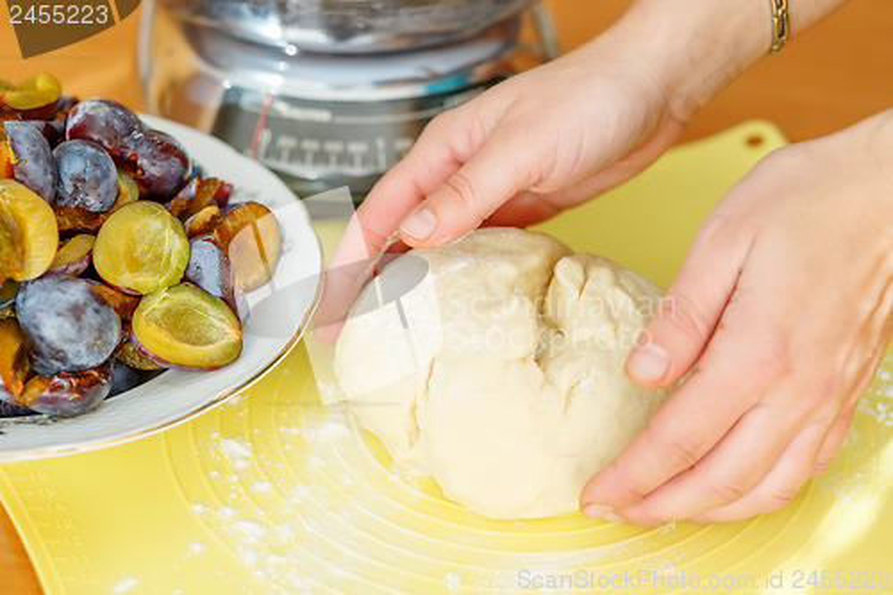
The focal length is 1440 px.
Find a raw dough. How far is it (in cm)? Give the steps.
Position in the image: (500, 368)
Edges: (336, 347), (665, 393)
Span in pixels = √((665 - 336)² + (393 - 347)²) = 332 px
Actual span ≈ 15.3 cm
Distance from the camera = focal length × actual span / span in pixels = 1440 × 15.3 / 332 = 66.4 cm
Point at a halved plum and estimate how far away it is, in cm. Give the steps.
Position in the image: (186, 329)
Edges: (134, 318), (240, 340)
Span in pixels = √((240 - 134)² + (340 - 318)²) = 108 px
Actual span ≈ 4.6 cm
Distance from the camera = focal length × actual span / span in pixels = 1440 × 4.6 / 108 = 61.3 cm
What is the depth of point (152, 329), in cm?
60.2
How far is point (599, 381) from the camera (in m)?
0.654
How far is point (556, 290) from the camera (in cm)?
69.7
